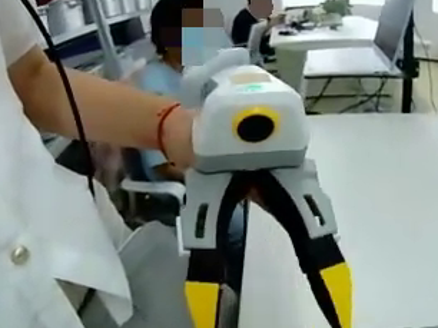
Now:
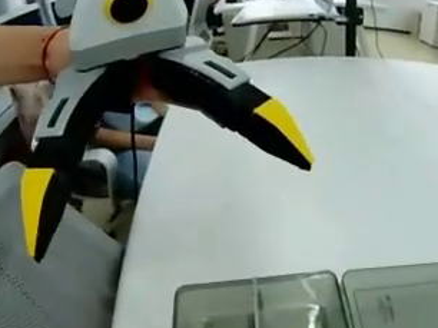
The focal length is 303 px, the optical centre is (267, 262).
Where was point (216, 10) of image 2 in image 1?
[271, 43]
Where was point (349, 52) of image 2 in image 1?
[406, 106]
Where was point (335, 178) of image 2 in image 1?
[406, 246]
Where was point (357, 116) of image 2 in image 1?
[420, 184]
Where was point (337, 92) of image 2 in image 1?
[402, 156]
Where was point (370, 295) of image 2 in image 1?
out of view
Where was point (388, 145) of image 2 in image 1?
out of view
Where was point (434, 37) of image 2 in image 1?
out of view
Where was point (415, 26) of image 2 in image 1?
out of view
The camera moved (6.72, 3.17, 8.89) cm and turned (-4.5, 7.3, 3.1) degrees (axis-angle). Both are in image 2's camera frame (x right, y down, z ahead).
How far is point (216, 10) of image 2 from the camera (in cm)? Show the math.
In image 1: (271, 43)
Lens distortion: too large to triangulate
Estimated depth ≈ 146.5 cm
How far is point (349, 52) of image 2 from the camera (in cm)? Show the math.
In image 1: (406, 106)
Lens distortion: too large to triangulate
Estimated depth ≈ 74.0 cm
